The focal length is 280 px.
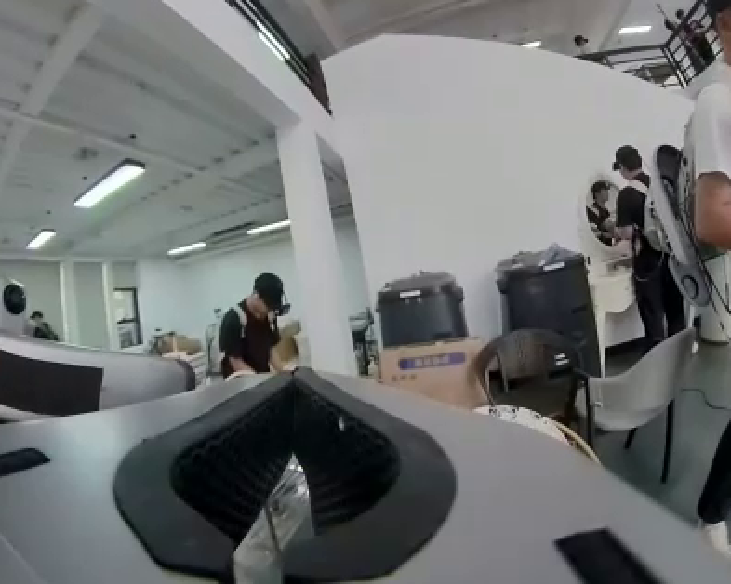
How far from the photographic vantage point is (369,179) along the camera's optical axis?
8.278 ft

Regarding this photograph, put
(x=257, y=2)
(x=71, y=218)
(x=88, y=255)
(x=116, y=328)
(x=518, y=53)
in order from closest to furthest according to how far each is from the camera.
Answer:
(x=257, y=2), (x=518, y=53), (x=71, y=218), (x=88, y=255), (x=116, y=328)

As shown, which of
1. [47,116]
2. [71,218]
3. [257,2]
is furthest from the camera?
[71,218]

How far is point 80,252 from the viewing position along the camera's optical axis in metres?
3.46

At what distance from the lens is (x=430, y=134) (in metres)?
2.33

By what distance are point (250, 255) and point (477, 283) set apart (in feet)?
13.37

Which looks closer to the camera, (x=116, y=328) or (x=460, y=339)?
(x=460, y=339)

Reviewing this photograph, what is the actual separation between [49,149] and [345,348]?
2.83m

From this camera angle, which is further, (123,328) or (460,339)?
(123,328)

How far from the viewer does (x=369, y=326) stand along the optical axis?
12.173 feet

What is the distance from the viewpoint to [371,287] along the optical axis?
2.63 metres

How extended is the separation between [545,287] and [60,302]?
653.4 cm

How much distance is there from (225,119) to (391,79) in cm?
168.3

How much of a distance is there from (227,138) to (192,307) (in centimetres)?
436.5

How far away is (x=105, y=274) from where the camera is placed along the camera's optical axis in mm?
4008

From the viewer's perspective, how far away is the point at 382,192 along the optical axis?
98.68 inches

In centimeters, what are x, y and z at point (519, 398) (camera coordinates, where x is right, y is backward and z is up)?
(84.9, -151.7, -59.2)

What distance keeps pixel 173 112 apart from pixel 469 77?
8.561 ft

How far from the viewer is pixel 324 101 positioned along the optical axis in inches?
104.41

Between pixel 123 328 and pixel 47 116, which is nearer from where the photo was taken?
pixel 47 116

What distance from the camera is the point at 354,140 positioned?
2.51m

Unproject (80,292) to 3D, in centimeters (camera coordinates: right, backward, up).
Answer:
(-517.5, -358.8, -28.5)

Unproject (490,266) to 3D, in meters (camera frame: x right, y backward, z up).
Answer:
(1.040, -2.361, 0.183)
